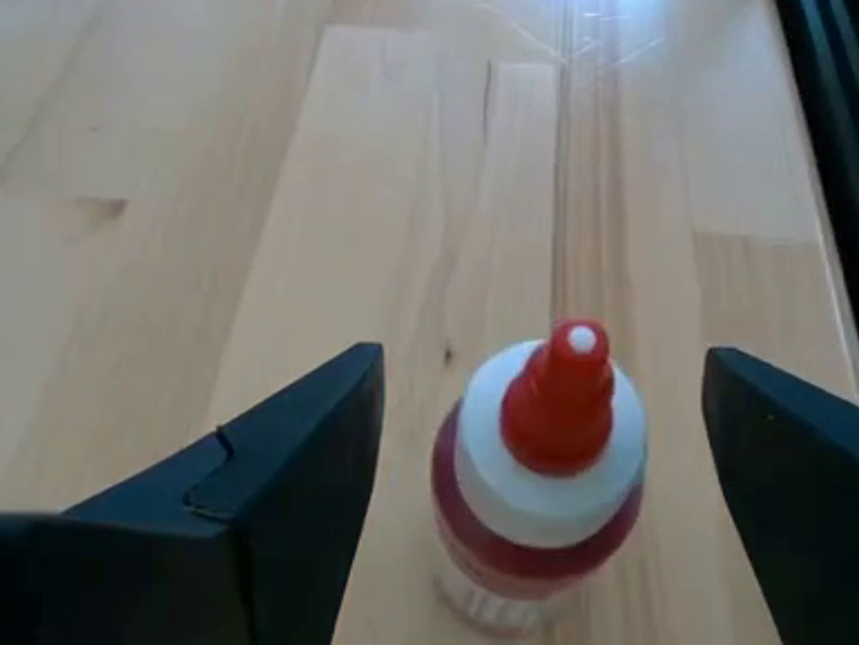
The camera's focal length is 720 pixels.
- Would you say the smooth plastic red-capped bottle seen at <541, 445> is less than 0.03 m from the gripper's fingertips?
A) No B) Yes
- B
